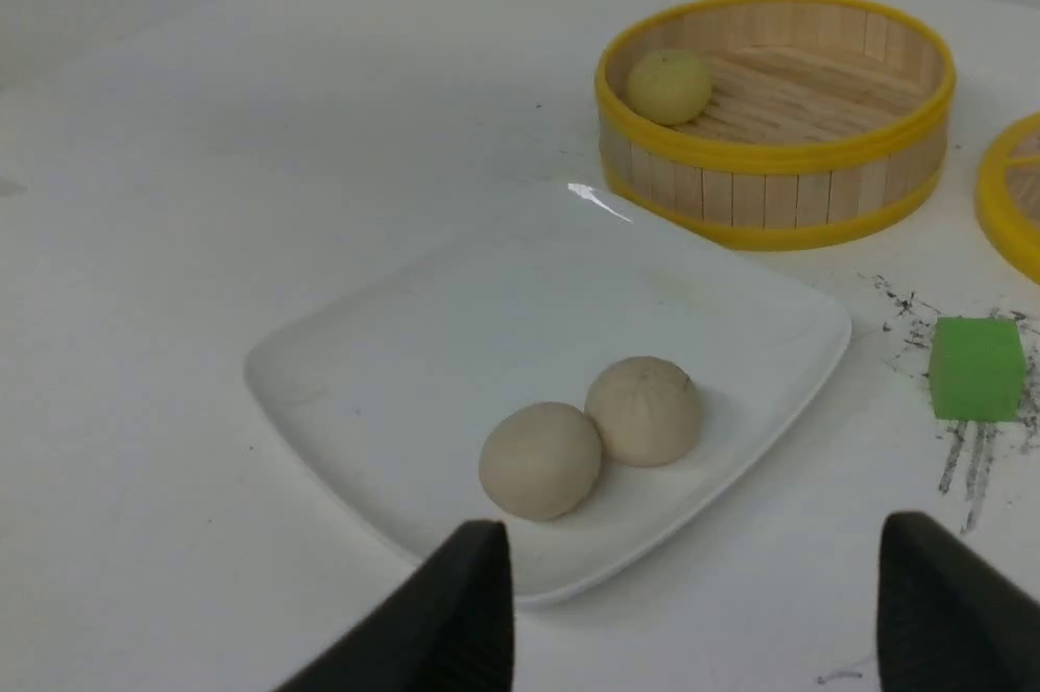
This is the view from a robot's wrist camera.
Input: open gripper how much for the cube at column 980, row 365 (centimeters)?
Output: Best guess: 4.2 cm.
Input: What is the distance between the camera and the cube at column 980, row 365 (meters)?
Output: The depth is 0.421 m.
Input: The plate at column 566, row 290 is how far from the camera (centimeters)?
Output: 52.7 cm from the camera.
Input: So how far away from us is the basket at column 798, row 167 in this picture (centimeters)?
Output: Estimated at 51.4 cm.
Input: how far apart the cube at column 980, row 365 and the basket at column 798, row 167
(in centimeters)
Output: Straight line: 15.5 cm.
